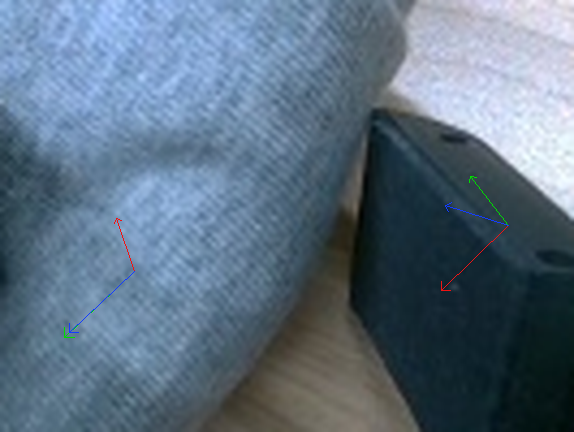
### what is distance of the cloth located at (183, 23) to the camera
3.2 inches.

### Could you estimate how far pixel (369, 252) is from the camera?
3.7 inches.

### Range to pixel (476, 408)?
3.0 inches.

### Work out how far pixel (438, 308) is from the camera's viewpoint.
3.2 inches.

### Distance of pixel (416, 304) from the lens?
3.3 inches.

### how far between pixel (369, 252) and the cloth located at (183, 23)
1.2 inches.

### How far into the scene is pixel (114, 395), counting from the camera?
3.2 inches.

